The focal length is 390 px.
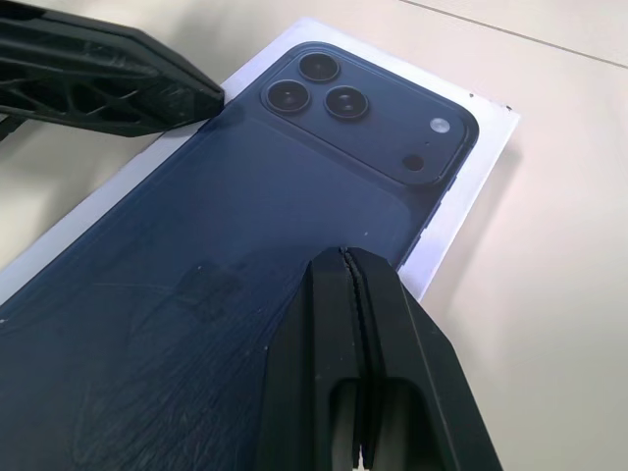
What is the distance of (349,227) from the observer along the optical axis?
4.17 inches

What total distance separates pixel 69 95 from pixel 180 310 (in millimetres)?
67

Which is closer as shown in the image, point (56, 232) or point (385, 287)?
point (385, 287)

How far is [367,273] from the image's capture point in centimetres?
7.6

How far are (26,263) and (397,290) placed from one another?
0.09 meters

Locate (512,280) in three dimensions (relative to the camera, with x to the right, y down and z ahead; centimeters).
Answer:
(6.8, 1.5, 12.9)

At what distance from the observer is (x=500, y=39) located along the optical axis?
19.3 centimetres

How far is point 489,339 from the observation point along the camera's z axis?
0.12 m

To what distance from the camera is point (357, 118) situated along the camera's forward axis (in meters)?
0.13

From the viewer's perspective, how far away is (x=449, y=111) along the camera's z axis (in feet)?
0.42

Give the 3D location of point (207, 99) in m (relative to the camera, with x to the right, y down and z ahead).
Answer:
(-0.031, -0.041, 0.117)

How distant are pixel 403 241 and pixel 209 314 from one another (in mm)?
53

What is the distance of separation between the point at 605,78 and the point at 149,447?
0.762ft

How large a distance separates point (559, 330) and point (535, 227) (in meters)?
0.04

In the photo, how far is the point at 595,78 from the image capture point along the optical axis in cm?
18.1

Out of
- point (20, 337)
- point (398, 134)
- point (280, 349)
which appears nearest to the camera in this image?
point (280, 349)

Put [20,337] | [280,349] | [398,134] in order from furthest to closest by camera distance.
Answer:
1. [398,134]
2. [20,337]
3. [280,349]

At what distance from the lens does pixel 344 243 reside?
0.10m

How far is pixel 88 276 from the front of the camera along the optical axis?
3.73 inches

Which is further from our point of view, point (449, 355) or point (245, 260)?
point (245, 260)

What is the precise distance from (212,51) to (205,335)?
0.14m

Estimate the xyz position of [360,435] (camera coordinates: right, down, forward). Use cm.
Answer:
(0.8, 3.2, 6.2)
